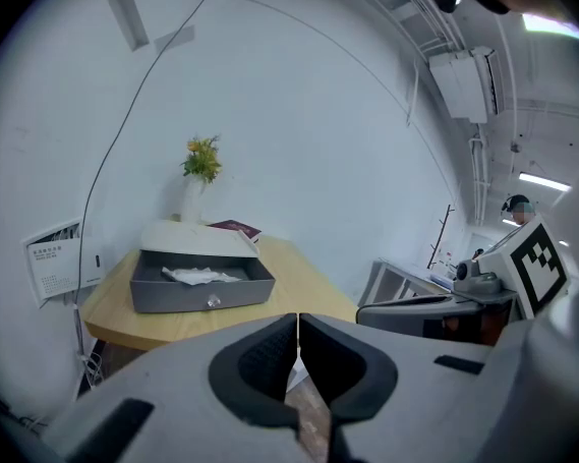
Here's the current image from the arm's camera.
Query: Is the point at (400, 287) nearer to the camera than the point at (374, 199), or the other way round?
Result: The point at (374, 199)
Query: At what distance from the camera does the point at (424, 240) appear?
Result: 1708 millimeters
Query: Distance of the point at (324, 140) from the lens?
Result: 789 millimeters
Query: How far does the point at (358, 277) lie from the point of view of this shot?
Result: 1237 millimeters
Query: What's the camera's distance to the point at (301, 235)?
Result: 885 millimeters
